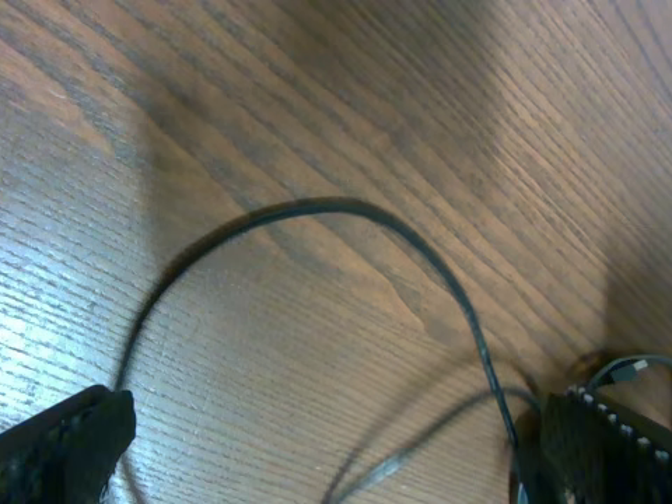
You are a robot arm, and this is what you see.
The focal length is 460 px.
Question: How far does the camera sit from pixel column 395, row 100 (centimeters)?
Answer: 20.4 centimeters

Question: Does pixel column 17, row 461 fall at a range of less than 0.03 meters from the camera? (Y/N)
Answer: N

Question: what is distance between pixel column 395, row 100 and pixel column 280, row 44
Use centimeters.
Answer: 5.5 centimeters

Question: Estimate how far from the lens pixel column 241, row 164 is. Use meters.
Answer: 0.186 meters

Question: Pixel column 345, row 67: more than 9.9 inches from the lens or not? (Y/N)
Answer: N

